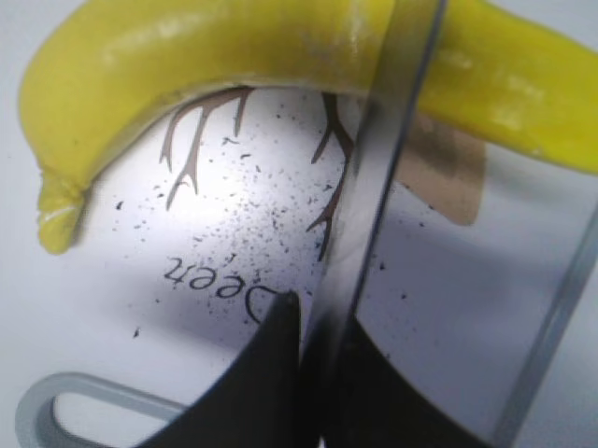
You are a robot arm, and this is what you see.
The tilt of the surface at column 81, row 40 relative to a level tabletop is 8°.
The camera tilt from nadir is 15°.
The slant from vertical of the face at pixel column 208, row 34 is 65°.
